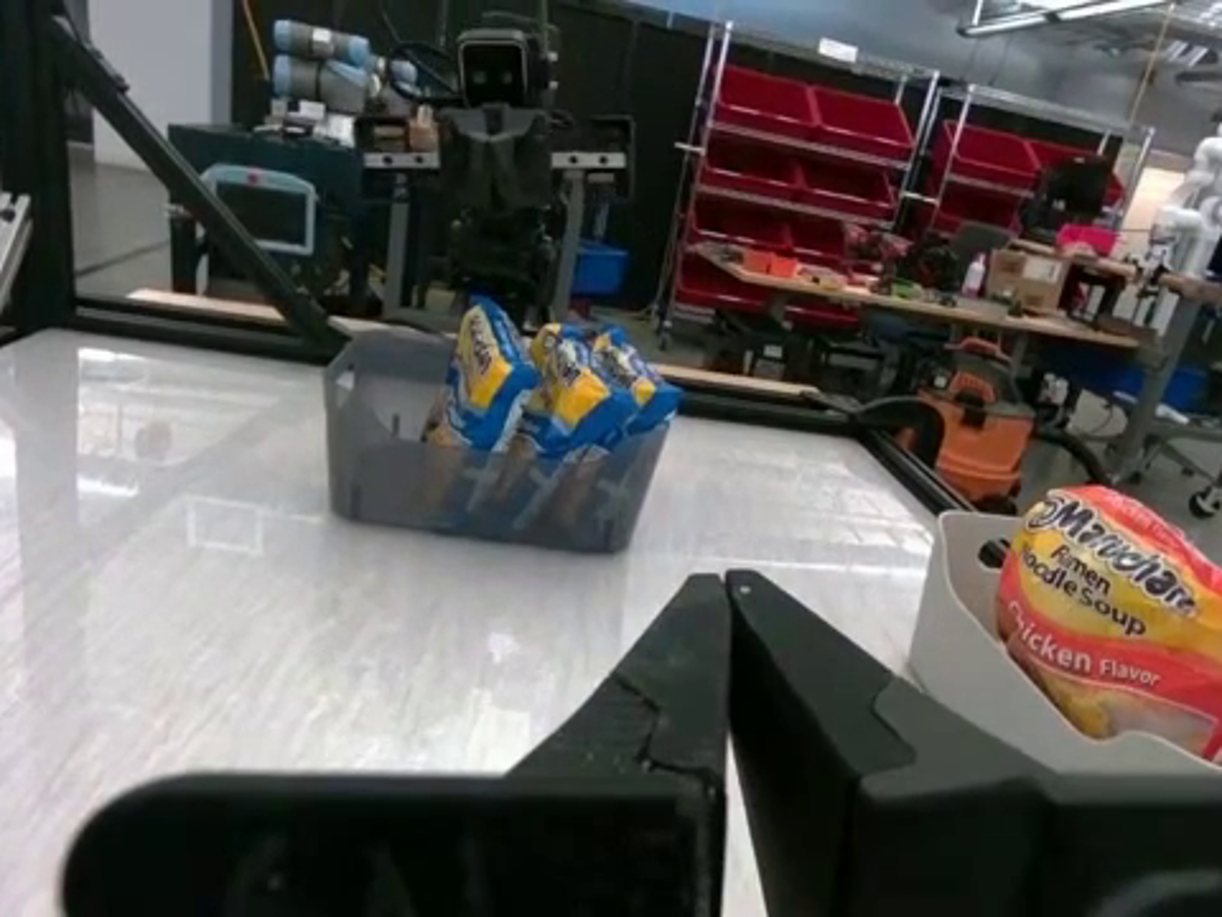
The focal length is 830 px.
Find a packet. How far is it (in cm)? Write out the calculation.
Location: (1134, 627)
Opposite edges: (1064, 718), (1193, 547)
Apparent size = √((1193 − 1064)² + (718 − 547)²) = 214 px
Real size ≈ 8.2 cm
Distance from the camera = focal length × real size / apparent size = 830 × 8.2 / 214 = 31.8 cm
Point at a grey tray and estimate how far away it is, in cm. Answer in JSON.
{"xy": [406, 482], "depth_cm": 44.8}
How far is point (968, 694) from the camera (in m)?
0.373
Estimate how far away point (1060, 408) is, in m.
3.732
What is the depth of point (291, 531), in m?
0.440
